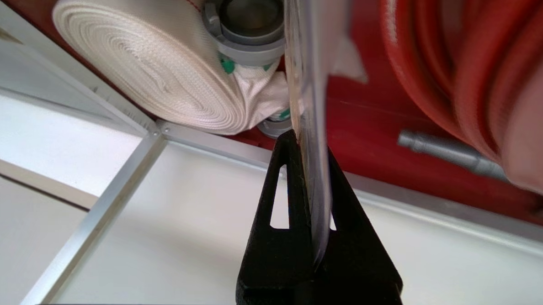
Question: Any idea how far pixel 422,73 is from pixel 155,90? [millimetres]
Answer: Roughly 359 millimetres.

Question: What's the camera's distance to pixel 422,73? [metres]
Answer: Roughly 0.243 metres.

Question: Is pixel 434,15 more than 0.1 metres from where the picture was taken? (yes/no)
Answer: Yes.

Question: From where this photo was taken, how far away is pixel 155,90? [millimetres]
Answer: Roughly 442 millimetres.

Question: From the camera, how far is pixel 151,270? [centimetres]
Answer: Roughly 45.2 centimetres.

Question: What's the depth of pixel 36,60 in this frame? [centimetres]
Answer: Roughly 32.4 centimetres.

